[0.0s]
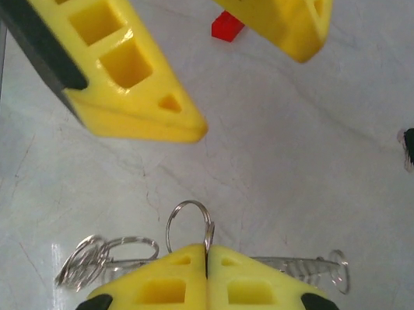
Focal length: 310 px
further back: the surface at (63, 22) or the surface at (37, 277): surface at (37, 277)
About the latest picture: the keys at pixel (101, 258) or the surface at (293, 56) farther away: keys at pixel (101, 258)
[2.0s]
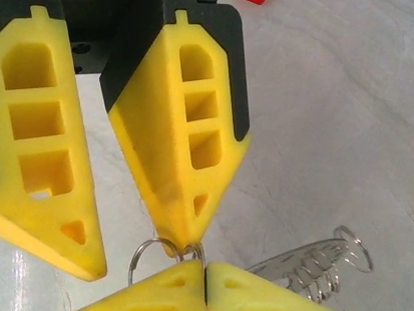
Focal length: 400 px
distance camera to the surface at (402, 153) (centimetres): 31
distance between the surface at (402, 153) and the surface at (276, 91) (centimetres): 11
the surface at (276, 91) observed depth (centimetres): 35
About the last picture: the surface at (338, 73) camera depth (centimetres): 36
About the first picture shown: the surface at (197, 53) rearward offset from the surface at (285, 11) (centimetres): 31
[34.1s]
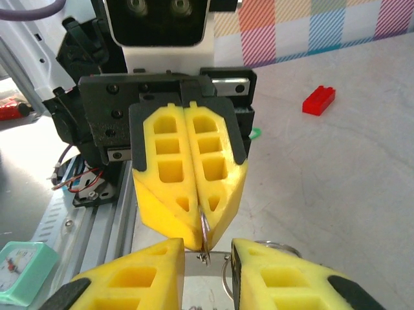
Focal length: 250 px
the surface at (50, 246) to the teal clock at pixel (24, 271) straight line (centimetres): 6
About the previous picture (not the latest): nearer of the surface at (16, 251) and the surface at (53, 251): surface at (53, 251)
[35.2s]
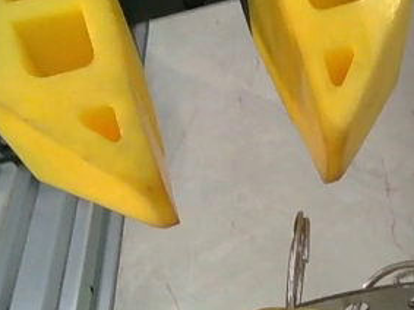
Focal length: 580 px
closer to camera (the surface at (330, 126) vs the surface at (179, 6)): surface at (330, 126)
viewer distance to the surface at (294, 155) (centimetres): 33
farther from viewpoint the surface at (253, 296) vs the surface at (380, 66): surface at (253, 296)
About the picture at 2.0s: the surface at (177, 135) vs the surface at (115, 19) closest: surface at (177, 135)
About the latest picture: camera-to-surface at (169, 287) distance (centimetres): 31
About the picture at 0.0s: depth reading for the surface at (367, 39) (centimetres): 42
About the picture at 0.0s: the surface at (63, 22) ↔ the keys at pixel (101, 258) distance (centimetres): 23
